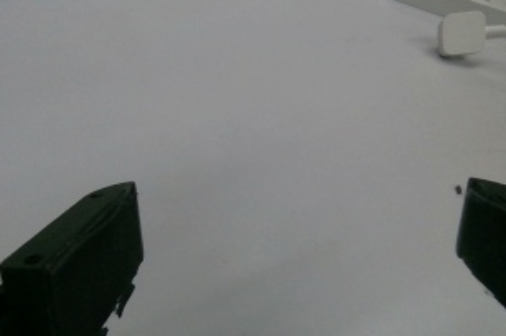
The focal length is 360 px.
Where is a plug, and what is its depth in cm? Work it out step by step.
Position in the image: (462, 25)
Endpoints: (439, 33), (485, 33)
Span in pixels = 485 − 439 = 46 px
Actual span ≈ 3.9 cm
Distance from the camera = focal length × actual span ÷ span in pixels = 360 × 3.9 ÷ 46 = 30.5 cm
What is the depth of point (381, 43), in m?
0.338
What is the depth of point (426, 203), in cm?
20.9
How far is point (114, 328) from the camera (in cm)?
14.4
